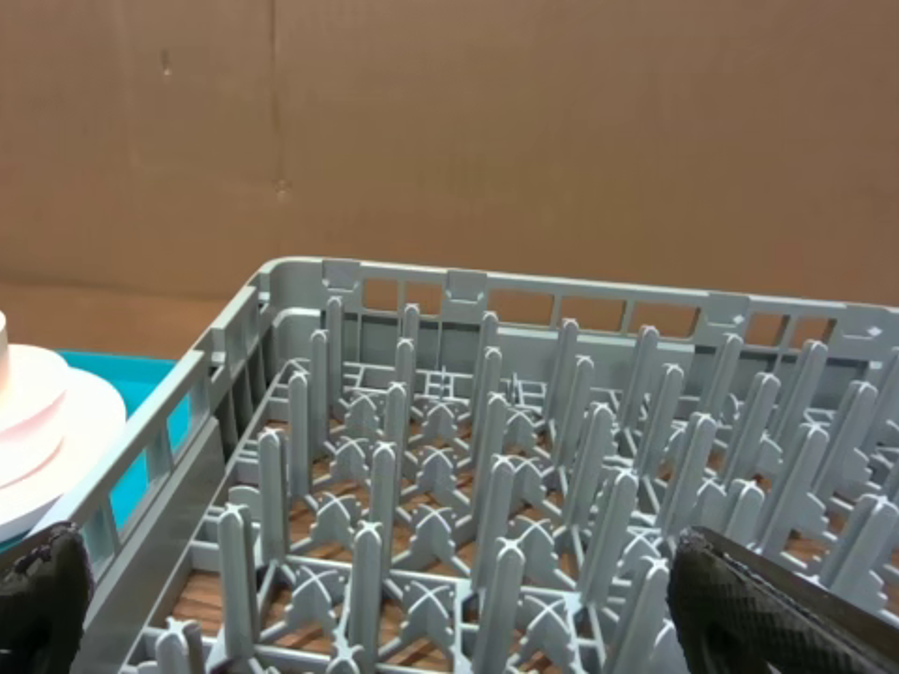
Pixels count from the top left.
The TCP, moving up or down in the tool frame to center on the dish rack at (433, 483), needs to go 0.162 meters down.
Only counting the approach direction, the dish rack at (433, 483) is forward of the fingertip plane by 0.223 meters.
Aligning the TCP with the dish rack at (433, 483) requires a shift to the right.
